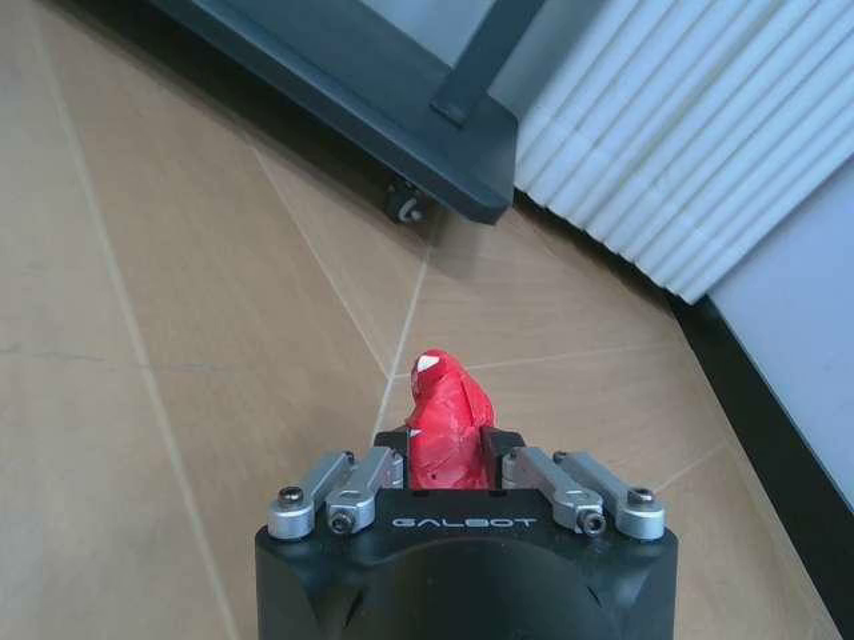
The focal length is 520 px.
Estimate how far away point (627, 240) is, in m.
0.745
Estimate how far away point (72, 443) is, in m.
0.201
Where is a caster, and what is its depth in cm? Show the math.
Position in the image: (402, 196)
Endpoints: (386, 200), (420, 200)
Apparent span = 420 - 386 = 34 px
Actual span ≈ 3.2 cm
Depth = focal length * actual span / apparent span = 520 * 3.2 / 34 = 48.9 cm
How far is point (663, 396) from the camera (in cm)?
57.1
